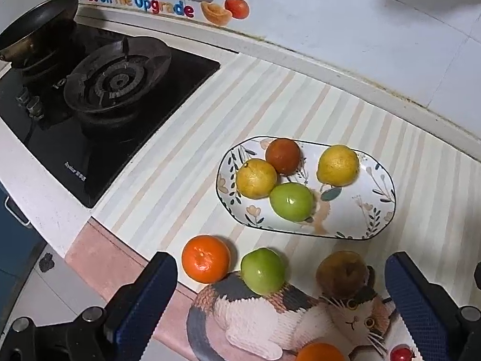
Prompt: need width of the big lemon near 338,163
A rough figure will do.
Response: My estimate is 6 cm.

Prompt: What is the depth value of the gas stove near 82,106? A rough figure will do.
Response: About 46 cm.

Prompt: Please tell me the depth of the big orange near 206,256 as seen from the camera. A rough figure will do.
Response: The big orange near 206,256 sits about 33 cm away.

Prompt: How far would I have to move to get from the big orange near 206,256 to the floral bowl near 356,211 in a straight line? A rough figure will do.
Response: Somewhere around 23 cm.

